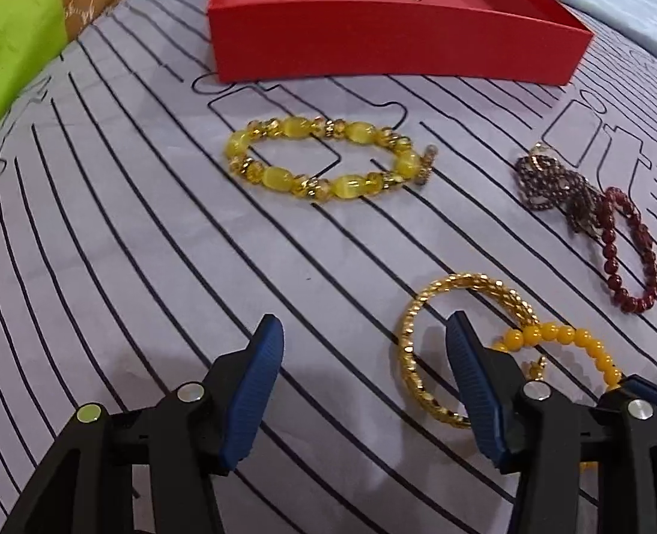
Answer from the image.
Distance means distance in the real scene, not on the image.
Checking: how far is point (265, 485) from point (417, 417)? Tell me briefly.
~5.7 centimetres
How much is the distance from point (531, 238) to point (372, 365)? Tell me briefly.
Looks like 9.4 centimetres.
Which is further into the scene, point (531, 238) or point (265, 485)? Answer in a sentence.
My answer is point (531, 238).
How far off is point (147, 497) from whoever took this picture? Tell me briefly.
10.0 centimetres, roughly.
